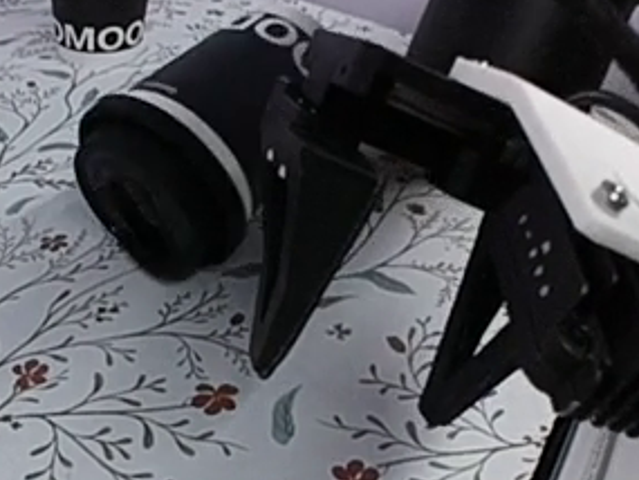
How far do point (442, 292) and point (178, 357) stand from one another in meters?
0.14

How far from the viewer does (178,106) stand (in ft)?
0.98

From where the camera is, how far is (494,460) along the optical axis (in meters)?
0.28

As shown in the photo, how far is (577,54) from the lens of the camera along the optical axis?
0.636 feet

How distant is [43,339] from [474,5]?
0.695 ft

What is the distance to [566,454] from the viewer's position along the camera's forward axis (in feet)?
0.96

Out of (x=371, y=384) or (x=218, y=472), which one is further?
(x=371, y=384)

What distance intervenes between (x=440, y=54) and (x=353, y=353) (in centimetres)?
15.6

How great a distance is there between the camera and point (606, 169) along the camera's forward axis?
0.478 feet

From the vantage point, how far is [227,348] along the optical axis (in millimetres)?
312

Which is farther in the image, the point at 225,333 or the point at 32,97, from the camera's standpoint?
the point at 32,97

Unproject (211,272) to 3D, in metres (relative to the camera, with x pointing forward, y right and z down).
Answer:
(0.353, -0.050, 0.015)

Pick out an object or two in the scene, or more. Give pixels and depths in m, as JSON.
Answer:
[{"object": "takeout coffee", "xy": [176, 155], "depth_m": 0.302}]

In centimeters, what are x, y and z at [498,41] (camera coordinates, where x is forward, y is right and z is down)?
(19.4, 4.7, -5.2)

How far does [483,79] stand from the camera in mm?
174

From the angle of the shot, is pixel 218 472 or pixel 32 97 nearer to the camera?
pixel 218 472

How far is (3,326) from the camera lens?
0.30 meters

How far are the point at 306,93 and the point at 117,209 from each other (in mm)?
154
